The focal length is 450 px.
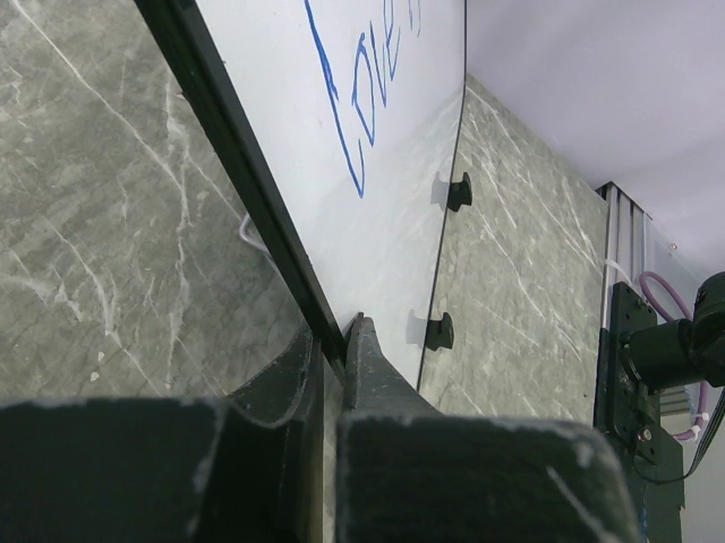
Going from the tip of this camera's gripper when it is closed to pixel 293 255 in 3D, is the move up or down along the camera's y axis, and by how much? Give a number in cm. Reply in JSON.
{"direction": "up", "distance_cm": 2.2}

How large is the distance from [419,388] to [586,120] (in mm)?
450

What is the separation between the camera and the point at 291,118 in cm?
10.1

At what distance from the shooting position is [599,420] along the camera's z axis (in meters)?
0.411

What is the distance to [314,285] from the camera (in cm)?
11.6

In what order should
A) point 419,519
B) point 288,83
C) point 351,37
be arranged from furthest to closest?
point 351,37
point 288,83
point 419,519

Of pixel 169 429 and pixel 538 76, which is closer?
pixel 169 429

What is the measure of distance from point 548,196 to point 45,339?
0.515 m

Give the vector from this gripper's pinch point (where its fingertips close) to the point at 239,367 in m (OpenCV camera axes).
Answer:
(-0.066, 0.038, 0.115)

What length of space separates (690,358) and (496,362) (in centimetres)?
19.2

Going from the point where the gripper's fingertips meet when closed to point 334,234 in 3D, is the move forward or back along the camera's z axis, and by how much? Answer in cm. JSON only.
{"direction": "back", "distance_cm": 1.9}

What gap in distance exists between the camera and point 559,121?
1.901 ft

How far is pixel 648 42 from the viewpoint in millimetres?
486

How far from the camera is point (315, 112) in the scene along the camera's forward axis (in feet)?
0.371

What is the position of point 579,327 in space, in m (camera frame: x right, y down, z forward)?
(0.227, 0.055, 0.458)

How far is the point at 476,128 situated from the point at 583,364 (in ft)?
0.934

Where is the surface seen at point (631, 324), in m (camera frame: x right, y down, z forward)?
(0.303, 0.056, 0.492)

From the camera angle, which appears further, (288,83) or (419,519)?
(288,83)

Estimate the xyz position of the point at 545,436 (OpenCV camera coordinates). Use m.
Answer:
(0.014, 0.012, 0.034)

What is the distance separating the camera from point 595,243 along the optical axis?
0.548 m

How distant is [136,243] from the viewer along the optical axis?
26.3 centimetres

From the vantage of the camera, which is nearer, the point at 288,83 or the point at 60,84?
the point at 288,83

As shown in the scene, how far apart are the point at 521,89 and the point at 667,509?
486 mm

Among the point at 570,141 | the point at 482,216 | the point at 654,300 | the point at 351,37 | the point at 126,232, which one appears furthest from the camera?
the point at 570,141

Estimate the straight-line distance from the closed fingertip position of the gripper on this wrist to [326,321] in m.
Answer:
0.026

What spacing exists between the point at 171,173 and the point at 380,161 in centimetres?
17.9

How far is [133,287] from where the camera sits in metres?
0.252
